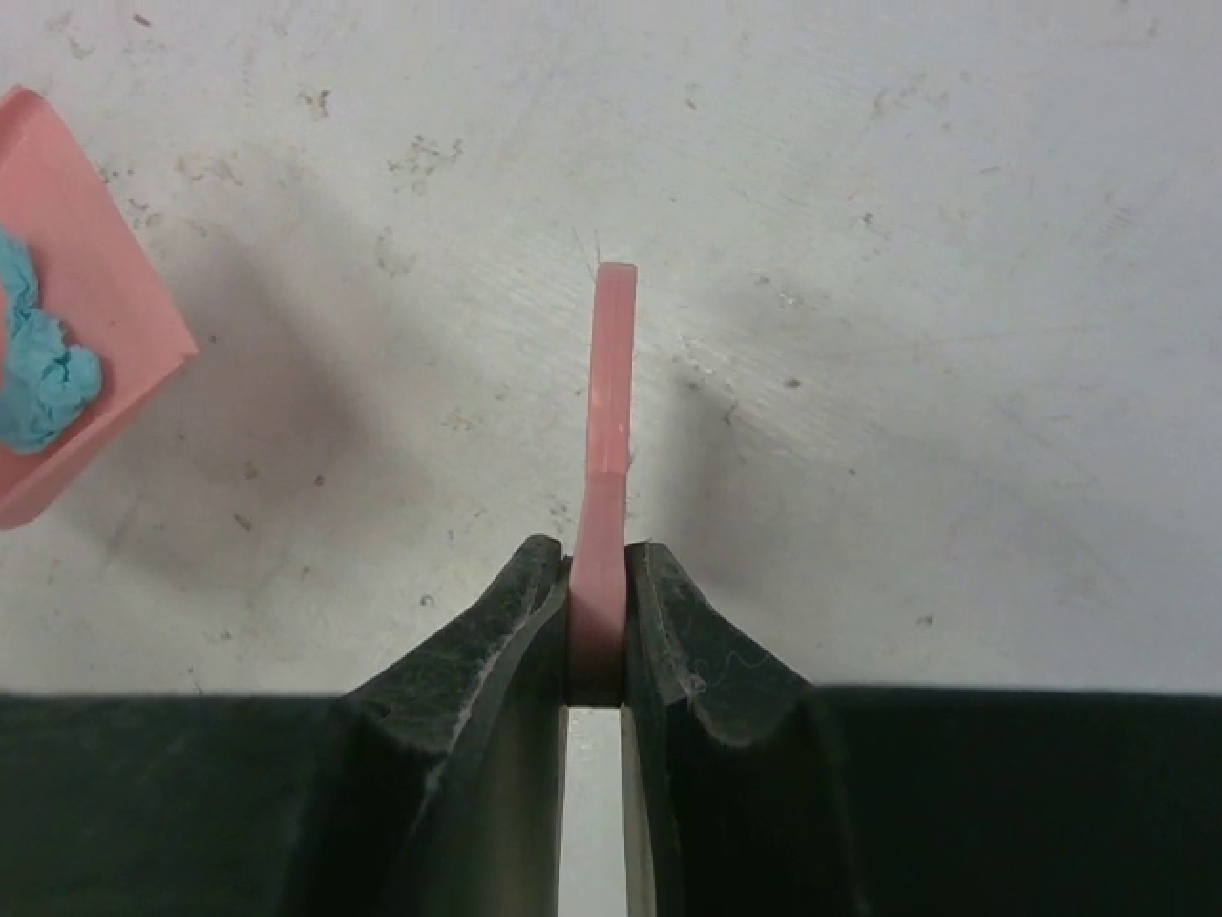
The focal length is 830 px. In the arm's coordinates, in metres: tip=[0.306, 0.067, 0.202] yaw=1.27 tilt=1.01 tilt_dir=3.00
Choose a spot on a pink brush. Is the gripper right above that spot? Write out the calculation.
Pink brush: pixel (596, 583)
Where the gripper would land: (594, 558)
Gap right in the picture ≈ 0.005 m
Gap up in the picture ≈ -0.004 m
Picture right, in the arm's axes = (cos(yaw), sin(yaw)) = (cos(1.27), sin(1.27)) = (0.296, 0.955)
Picture up, in the arm's axes = (-sin(yaw), cos(yaw)) = (-0.955, 0.296)
Move = gap right × picture right + gap up × picture up = 0.005 × (0.296, 0.955) + (-0.004) × (-0.955, 0.296) = (0.005, 0.004) m
Goal = tip + move = (0.306, 0.067) + (0.005, 0.004) = (0.311, 0.071) m
Length of the move = √(0.005² + 0.004²) = 0.006 m
Lined up (within 0.02 m)? 0.006 < 0.02, so yes
